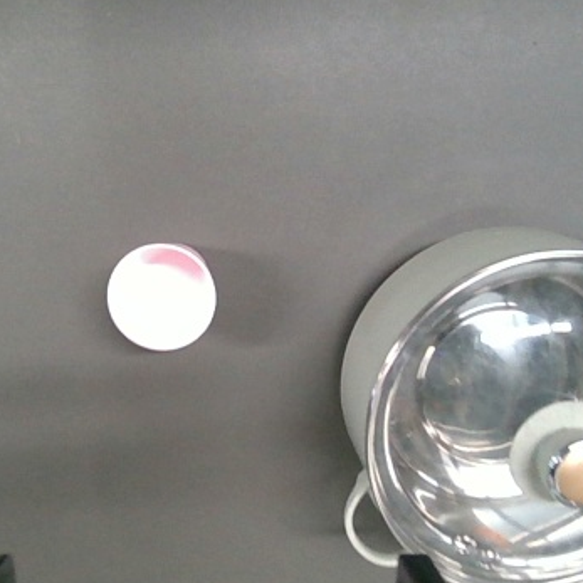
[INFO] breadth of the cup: 3.1 inches.
